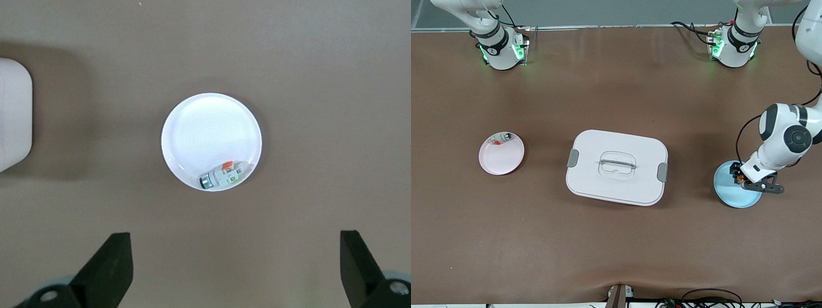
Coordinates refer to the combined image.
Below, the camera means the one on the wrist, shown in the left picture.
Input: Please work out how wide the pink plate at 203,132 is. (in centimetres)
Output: I'd say 18 cm.
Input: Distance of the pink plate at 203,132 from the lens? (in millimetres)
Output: Somewhere near 655 mm.
